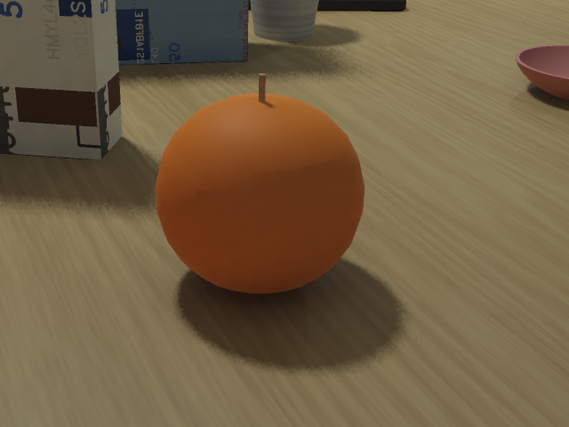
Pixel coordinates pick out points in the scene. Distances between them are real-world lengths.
Q: distance the spot at pixel (455, 265) and the spot at pixel (62, 95)
A: ~0.219 m
Q: The spot at pixel (381, 0) and the spot at pixel (325, 142): distance?
A: ~0.538 m
Q: What's the depth of the spot at pixel (381, 0) in this frame?
A: ~0.820 m
Q: What's the distance from my viewpoint to the spot at pixel (83, 262)?
A: ~0.364 m
Q: Less than 0.7 m from the camera: is that where the spot at pixel (62, 95) is?
A: yep
Q: Let me know how far beyond the spot at pixel (325, 142) the spot at pixel (455, 265) sits along the viewing direction.
A: ~0.055 m
Q: Say the depth of the spot at pixel (202, 359).
A: ~0.304 m
Q: What's the distance to the spot at pixel (475, 250) from the camera position?
A: ~0.385 m
